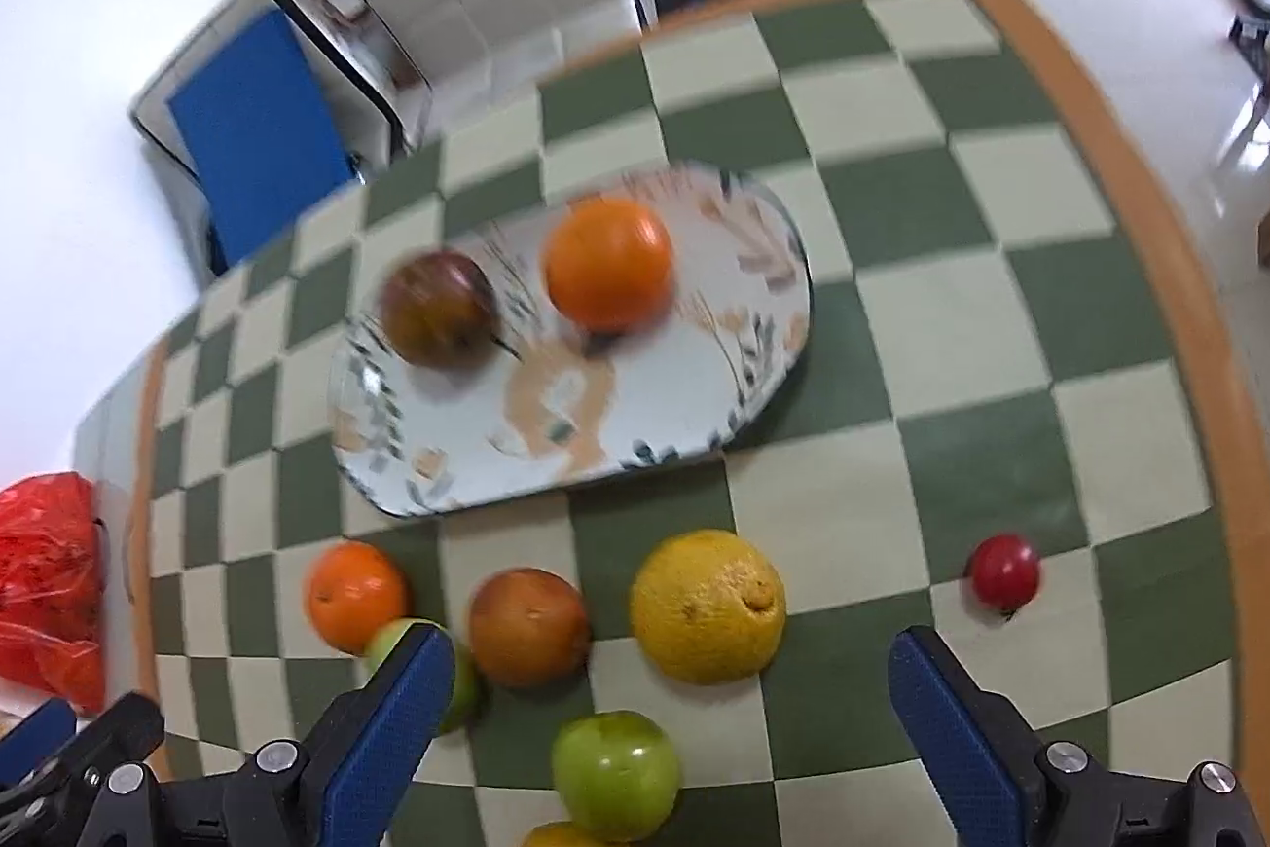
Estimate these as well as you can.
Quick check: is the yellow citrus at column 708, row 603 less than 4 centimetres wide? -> no
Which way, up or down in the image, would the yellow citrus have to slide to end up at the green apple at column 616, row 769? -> down
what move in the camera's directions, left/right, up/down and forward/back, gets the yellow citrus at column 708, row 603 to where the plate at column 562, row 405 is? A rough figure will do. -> 7 centimetres left, 8 centimetres up, 9 centimetres forward
